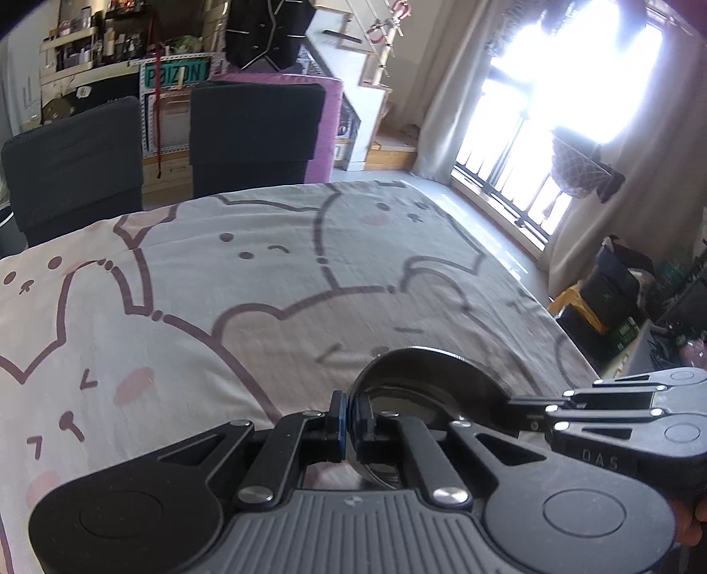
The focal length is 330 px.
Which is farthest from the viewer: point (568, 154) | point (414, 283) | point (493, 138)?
point (493, 138)

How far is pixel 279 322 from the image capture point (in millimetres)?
349

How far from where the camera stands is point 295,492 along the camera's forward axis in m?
0.061

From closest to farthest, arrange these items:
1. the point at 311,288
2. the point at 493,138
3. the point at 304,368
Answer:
the point at 304,368, the point at 311,288, the point at 493,138

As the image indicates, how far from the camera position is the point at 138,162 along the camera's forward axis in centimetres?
63.3

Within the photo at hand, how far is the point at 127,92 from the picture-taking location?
109.8 cm

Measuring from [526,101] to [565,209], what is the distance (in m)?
0.935

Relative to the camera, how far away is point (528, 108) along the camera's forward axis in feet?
6.149

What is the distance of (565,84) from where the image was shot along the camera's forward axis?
1.459 metres

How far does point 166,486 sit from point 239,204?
48.0 centimetres

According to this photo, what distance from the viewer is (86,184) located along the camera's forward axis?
56.5 centimetres

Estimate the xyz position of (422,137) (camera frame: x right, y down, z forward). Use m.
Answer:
(0.586, -1.555, 2.411)

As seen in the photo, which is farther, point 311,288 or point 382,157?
point 382,157

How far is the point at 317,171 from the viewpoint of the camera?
1851 millimetres

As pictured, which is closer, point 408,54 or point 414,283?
point 414,283

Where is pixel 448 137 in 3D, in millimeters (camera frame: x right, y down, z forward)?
(792, -1519, 2327)

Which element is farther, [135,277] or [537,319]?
[537,319]

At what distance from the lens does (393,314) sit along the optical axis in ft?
1.301

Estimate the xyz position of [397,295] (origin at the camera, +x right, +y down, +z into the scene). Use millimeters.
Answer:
(58, -35, 420)

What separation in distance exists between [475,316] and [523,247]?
2.205 meters

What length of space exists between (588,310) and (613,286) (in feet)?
0.677

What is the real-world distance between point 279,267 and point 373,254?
0.137m

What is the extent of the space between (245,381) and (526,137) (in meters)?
2.728
